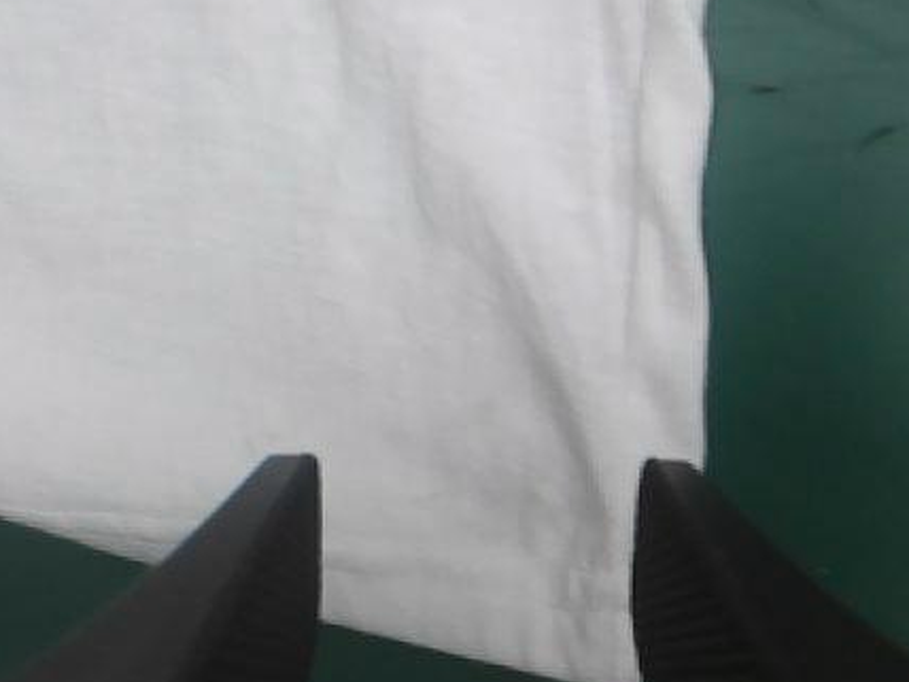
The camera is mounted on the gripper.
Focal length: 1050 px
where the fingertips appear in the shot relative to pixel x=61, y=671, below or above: above
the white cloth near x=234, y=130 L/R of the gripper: left
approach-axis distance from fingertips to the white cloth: 0.09 metres
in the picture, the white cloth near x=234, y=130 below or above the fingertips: above
